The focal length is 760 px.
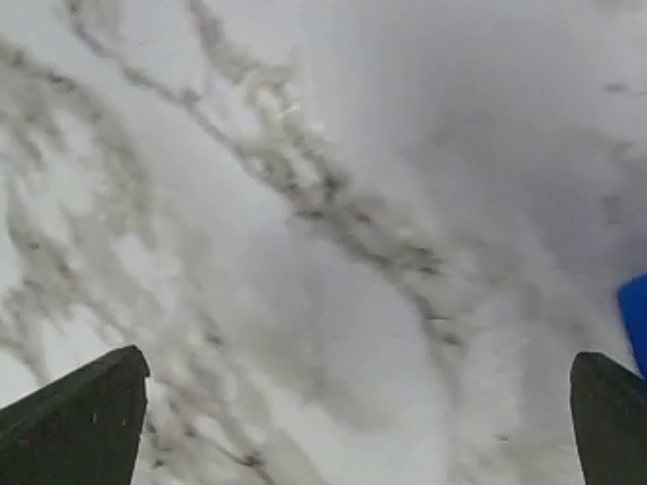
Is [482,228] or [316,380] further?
[316,380]

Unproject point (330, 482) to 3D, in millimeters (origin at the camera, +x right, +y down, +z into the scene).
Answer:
(2, 64, 200)

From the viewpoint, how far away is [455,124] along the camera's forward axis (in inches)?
6.50

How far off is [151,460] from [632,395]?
0.145 metres

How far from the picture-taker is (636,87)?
0.153 m

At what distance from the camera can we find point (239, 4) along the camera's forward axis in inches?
6.74

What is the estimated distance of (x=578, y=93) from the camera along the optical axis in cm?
15.6

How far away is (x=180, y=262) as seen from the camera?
0.635 feet

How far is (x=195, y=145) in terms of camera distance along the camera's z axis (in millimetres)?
184

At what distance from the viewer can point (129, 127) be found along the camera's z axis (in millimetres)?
187

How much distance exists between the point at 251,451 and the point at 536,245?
0.095 m

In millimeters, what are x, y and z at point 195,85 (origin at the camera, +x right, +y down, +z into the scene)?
(-29, -36, 179)

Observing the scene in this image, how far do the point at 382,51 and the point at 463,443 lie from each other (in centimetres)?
9.7

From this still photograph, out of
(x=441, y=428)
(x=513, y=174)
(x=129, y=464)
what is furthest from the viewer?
(x=441, y=428)

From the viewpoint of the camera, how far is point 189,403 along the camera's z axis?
205 mm

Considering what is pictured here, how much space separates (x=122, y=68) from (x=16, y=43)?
0.028m

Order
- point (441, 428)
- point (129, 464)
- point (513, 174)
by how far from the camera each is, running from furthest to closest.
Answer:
point (441, 428) → point (513, 174) → point (129, 464)

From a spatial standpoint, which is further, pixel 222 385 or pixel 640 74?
pixel 222 385

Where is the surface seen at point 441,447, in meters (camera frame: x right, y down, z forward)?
(0.030, 0.052, 0.188)

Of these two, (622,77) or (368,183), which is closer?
(622,77)

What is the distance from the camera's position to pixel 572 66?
6.11 inches

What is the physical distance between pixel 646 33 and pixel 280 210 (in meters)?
0.090
